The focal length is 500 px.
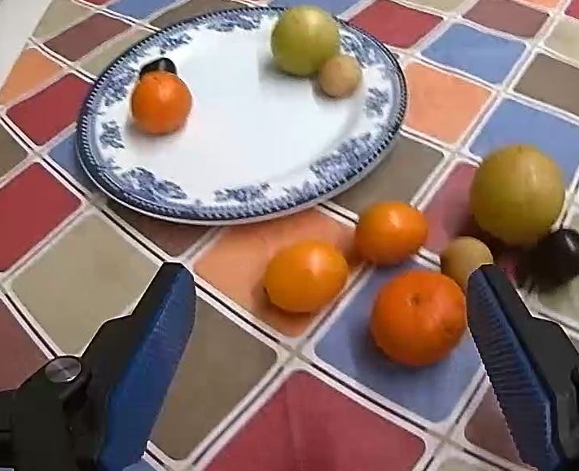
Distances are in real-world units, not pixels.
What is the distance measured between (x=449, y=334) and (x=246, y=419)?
0.092 meters

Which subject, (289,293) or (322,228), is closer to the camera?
(289,293)

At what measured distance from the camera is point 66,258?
26.4 centimetres

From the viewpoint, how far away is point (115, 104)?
12.84 inches

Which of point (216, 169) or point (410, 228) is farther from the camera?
point (216, 169)

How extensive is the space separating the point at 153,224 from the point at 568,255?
0.216 m

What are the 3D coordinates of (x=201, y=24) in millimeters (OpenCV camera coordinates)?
(-75, -169, 378)

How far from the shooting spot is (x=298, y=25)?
1.023 ft

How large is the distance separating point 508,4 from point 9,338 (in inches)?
18.50

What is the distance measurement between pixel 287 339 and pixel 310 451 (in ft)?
0.178

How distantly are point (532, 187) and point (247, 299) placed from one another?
146mm

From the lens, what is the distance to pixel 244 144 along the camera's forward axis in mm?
302

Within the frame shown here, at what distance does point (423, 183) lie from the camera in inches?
10.86

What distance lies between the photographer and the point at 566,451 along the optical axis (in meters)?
0.064

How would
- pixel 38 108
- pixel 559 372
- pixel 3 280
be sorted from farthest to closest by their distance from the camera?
pixel 38 108 → pixel 3 280 → pixel 559 372

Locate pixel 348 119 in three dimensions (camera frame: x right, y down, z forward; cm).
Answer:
(3.7, -7.2, 30.6)

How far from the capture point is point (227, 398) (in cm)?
21.3

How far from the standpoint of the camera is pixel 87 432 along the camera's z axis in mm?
73

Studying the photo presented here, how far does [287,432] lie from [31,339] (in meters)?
0.138

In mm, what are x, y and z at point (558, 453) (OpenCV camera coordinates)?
(40, 36, 65)

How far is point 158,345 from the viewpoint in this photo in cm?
9.9

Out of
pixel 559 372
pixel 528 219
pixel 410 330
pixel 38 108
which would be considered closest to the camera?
pixel 559 372
